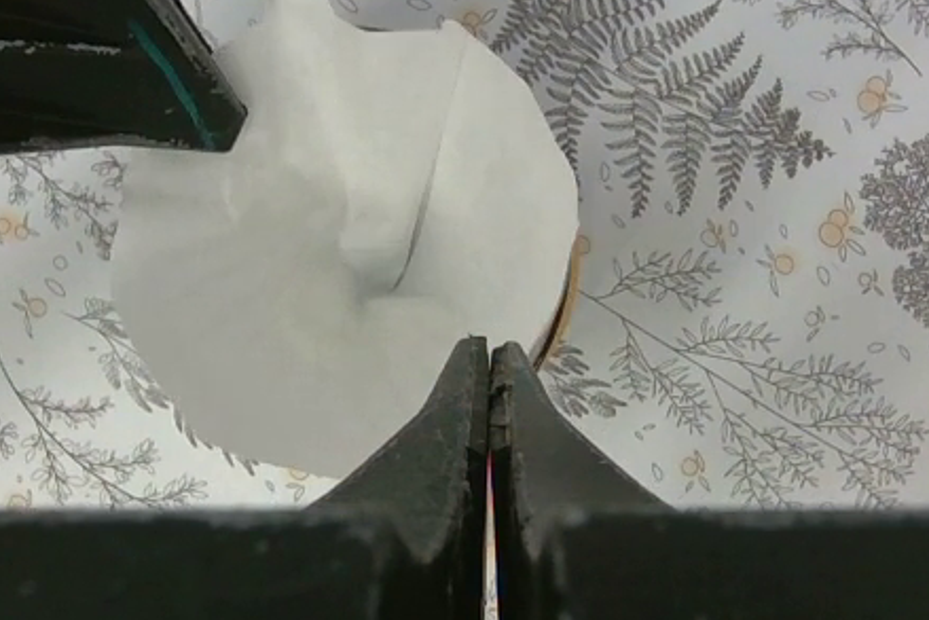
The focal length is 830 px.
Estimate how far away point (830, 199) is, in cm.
35.8
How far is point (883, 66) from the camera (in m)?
0.358
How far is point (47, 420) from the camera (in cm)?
37.1
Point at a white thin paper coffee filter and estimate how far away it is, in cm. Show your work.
Pixel: (276, 312)
Edges: (140, 351), (524, 84)
Size in the image = sqrt((524 - 140)**2 + (351 - 84)**2) = 468 px
Actual size ~ 10.8 cm
Depth = focal length * actual size / size in the image = 830 * 10.8 / 468 = 19.2 cm
